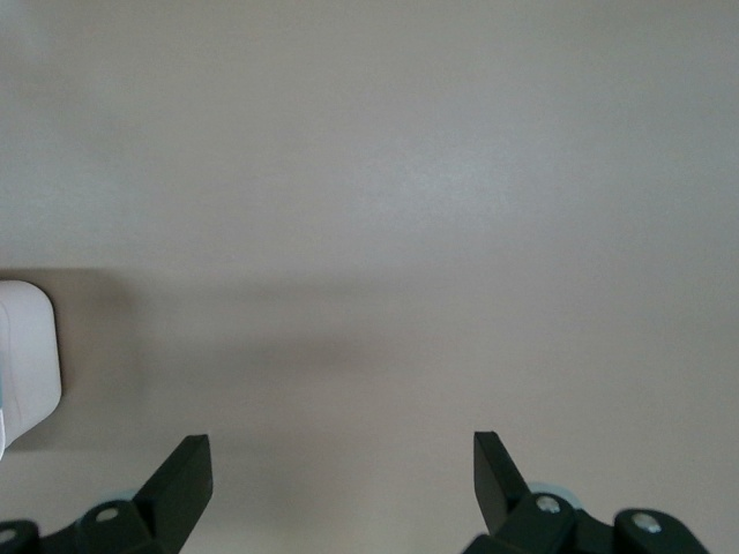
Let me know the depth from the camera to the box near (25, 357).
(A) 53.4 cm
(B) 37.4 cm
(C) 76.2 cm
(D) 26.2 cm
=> (A)
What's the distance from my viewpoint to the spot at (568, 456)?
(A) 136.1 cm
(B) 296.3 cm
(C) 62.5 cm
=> (C)
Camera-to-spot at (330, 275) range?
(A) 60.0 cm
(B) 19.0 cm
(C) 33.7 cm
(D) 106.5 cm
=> (A)
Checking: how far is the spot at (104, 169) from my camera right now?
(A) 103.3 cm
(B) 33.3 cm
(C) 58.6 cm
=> (C)
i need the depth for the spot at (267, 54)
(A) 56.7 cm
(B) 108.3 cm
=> (A)
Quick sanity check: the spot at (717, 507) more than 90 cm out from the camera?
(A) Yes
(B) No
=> (B)
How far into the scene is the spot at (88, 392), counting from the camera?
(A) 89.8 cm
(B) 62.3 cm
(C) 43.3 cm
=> (B)
